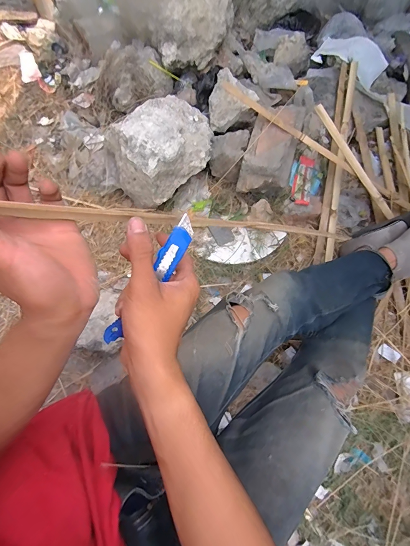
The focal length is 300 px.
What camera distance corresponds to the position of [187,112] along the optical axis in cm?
95.1

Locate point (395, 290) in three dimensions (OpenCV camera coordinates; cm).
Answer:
(55.1, 5.2, 86.2)

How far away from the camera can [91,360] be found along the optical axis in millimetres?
796

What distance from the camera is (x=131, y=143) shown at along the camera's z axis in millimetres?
792

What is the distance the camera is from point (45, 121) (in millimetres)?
1056

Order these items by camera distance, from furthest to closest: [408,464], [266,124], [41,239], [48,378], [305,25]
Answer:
[305,25] > [266,124] > [408,464] > [48,378] > [41,239]

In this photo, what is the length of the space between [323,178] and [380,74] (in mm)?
567

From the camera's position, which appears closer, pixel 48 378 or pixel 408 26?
pixel 48 378

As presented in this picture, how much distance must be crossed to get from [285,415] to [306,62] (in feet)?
4.065

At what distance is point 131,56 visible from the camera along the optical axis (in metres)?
1.011

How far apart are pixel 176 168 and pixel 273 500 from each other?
778mm

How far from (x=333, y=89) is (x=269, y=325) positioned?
101.8 cm

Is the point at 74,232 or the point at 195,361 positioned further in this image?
the point at 195,361

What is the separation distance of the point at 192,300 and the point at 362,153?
1.007 meters

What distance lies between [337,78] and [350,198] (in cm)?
49.0

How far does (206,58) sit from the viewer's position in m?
1.027

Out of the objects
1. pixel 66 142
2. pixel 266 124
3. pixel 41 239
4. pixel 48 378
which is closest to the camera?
pixel 41 239

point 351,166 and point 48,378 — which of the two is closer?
point 48,378

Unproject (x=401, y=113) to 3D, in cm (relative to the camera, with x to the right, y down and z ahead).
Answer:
(71.1, -57.6, 107.5)

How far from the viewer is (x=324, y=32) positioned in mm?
1227

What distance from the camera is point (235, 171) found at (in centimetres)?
93.6

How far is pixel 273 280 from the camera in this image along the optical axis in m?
0.561

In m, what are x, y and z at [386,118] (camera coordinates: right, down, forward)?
(0.661, -0.563, 1.085)
